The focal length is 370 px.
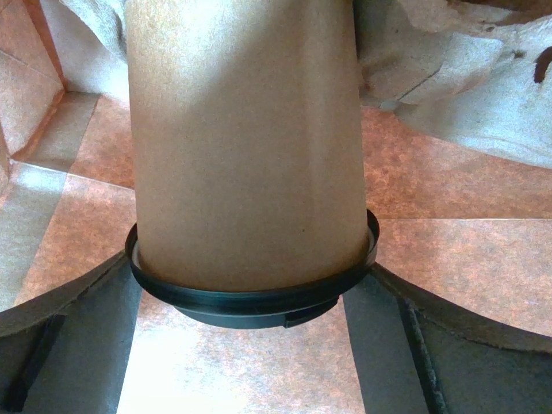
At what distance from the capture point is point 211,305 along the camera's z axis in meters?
0.099

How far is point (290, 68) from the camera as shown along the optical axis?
0.097 metres

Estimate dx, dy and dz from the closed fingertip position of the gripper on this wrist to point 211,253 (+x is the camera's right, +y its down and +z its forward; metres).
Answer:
(-0.005, -0.008, -0.049)

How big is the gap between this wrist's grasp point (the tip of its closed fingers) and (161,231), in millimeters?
50

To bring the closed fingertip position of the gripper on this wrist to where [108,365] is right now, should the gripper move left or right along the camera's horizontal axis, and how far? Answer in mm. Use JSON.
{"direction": "left", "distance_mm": 36}

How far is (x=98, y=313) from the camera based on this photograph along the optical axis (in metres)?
0.096

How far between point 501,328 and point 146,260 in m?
0.092

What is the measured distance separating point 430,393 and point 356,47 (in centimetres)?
9.9

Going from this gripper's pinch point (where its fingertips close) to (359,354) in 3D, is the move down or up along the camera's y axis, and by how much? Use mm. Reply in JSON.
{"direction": "down", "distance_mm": 29}

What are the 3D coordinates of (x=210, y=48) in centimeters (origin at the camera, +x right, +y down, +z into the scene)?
(-1.7, -4.0, 9.3)

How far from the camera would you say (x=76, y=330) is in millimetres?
84

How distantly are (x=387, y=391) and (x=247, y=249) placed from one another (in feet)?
0.180

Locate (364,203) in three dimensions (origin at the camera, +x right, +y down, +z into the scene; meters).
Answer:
(0.028, -0.001, 0.123)

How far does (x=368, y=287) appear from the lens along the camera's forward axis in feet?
0.390

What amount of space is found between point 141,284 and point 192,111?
0.054 m

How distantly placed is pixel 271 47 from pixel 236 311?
0.069 meters

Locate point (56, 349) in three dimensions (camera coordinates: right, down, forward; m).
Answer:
(-0.047, 0.030, 0.075)

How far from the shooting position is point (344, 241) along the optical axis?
0.362 ft

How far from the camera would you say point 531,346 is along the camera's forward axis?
59 millimetres

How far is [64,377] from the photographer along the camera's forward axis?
7.8 cm

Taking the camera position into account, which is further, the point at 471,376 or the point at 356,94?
the point at 356,94

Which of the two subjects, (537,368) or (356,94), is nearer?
(537,368)

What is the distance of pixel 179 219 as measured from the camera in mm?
101

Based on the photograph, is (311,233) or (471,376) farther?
(311,233)

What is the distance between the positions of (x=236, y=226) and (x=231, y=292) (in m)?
0.018
